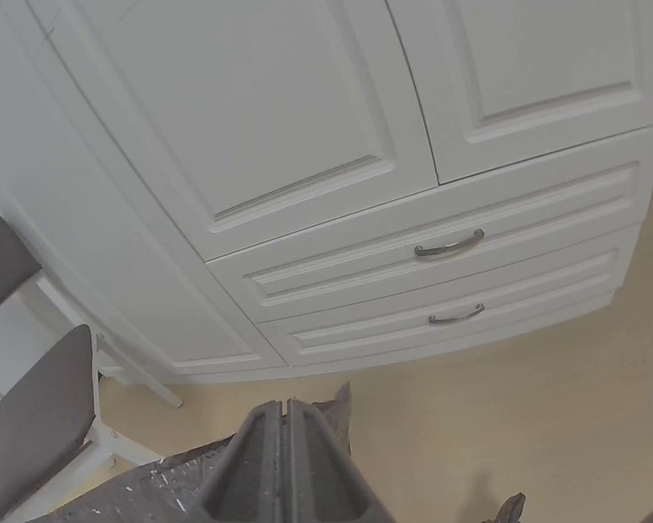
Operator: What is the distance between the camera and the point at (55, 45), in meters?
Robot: ~0.239 meters
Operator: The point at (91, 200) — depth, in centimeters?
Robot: ~40.9 centimeters
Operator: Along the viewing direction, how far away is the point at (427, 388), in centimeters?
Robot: ~63.7 centimeters
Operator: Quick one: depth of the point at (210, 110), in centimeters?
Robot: ~32.8 centimeters
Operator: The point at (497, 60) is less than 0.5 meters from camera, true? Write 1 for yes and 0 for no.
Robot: 1
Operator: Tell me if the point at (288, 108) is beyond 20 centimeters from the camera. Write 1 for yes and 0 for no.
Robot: 1
